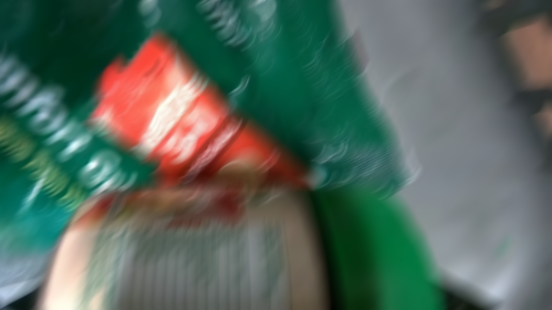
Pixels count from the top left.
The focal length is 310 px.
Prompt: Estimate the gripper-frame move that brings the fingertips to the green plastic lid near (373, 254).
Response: 3 centimetres to the right, 3 centimetres up, 2 centimetres back

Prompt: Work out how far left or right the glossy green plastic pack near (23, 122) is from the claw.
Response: 7 centimetres to the left

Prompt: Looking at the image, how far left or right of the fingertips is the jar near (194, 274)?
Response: 1 centimetre to the left

